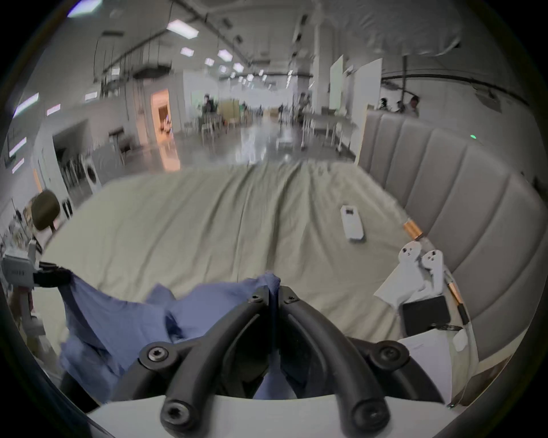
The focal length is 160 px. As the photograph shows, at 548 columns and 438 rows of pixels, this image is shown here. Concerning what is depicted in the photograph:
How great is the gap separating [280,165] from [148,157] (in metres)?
4.839

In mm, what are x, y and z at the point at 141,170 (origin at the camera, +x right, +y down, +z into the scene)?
(-2935, -1074, 2688)

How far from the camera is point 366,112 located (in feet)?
2.158

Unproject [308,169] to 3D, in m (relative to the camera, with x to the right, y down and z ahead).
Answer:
(0.173, -0.253, 0.783)

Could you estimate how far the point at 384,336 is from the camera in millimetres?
199

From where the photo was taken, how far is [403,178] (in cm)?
47.8

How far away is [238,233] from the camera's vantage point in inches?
16.99

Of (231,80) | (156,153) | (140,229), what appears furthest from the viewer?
(231,80)

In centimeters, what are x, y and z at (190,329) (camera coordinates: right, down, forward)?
(-14.2, 18.8, 20.9)

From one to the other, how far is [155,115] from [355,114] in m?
7.408

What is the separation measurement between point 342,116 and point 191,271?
11.299 ft

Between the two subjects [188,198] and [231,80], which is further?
[231,80]

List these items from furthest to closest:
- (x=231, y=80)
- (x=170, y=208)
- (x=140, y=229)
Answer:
1. (x=231, y=80)
2. (x=170, y=208)
3. (x=140, y=229)

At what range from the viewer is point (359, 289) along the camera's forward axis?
29.0 centimetres

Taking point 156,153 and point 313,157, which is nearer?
point 313,157

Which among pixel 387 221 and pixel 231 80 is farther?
pixel 231 80

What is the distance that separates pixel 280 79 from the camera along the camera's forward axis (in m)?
4.900

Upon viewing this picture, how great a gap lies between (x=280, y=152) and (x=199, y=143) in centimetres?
263.4

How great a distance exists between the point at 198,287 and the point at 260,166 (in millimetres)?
680

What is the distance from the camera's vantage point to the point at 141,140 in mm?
4868

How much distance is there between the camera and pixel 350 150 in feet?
9.439

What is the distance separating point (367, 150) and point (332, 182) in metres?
0.324

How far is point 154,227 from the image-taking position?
1.466 feet
